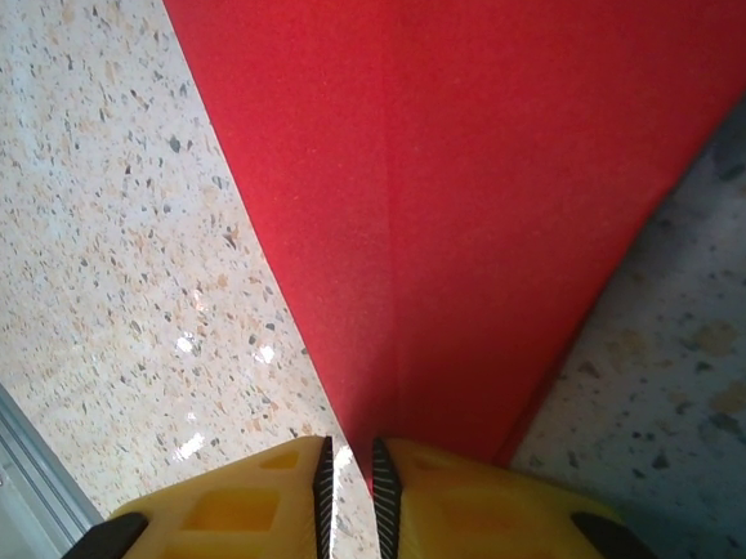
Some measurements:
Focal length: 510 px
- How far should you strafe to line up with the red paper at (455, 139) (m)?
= 0.012 right
